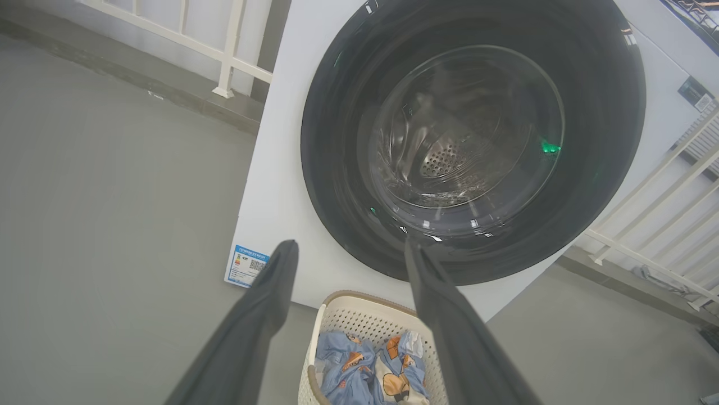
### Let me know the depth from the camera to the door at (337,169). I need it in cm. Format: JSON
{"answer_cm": 42.0}

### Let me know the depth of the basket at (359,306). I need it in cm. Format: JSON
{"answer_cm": 57.8}

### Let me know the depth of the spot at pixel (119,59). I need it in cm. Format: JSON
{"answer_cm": 105.8}

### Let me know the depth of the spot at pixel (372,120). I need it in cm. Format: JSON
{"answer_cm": 40.8}

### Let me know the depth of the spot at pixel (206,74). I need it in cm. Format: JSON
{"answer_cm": 122.3}

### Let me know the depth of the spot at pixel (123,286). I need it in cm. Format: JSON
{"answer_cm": 51.0}

